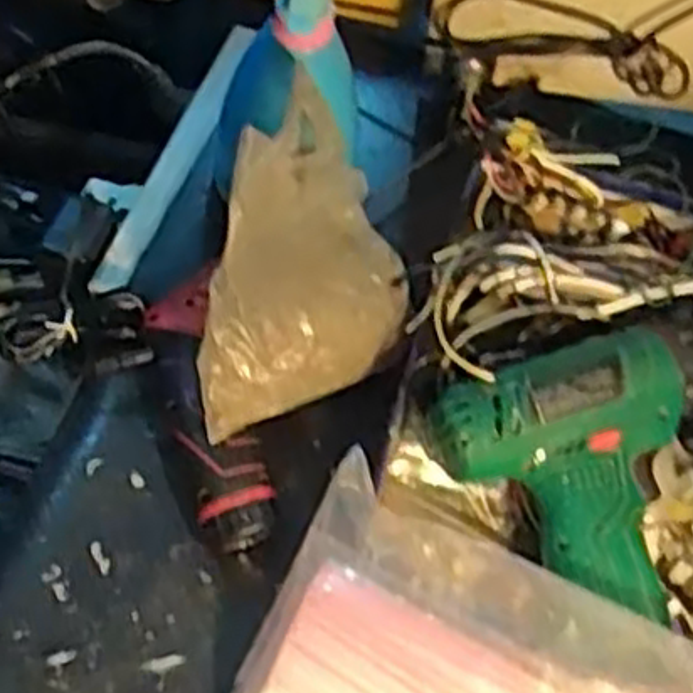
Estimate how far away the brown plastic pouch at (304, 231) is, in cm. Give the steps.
Opposite edges: (300, 63), (219, 443)
True size ≈ 19.6 cm
Size in the image = √((300 - 219)² + (443 - 63)²) = 389 px
Focal length ≈ 1090 px
Depth = focal length × true size / size in the image = 1090 × 19.6 / 389 = 54.9 cm
